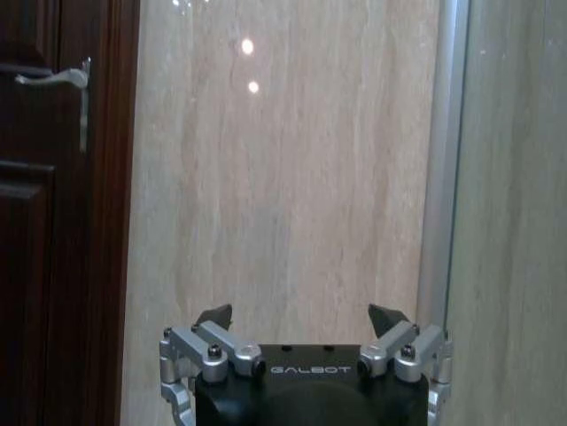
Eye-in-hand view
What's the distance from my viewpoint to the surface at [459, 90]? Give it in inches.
About 18.8 inches.

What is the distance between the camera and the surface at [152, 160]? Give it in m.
About 0.472 metres.

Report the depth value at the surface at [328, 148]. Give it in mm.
About 498 millimetres.

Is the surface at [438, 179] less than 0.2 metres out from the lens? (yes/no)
No.

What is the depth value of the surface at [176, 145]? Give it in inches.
About 18.7 inches.

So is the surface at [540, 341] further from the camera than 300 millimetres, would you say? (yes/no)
Yes.

